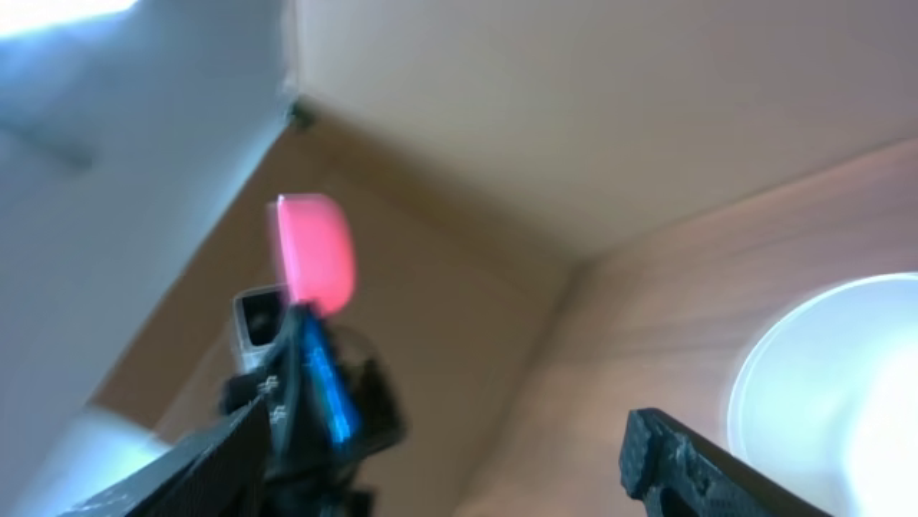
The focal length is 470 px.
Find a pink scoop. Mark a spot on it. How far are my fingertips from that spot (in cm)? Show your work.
Where the fingertips would meet: pixel (453, 428), depth ≈ 9.5 cm
Pink scoop: pixel (313, 234), depth ≈ 24.5 cm
Forward = object depth - fingertip depth = 24.5 - 9.5 = 15.0 cm
Right of the fingertips ≈ -7.4 cm
Down from the fingertips ≈ -4.7 cm
Straight-line distance = √(forward² + right² + down²) = √(15.0² + (-7.4)² + (-4.7)²) = 17.4 cm
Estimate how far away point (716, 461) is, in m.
0.069
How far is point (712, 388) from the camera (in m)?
0.513
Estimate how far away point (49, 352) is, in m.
2.022
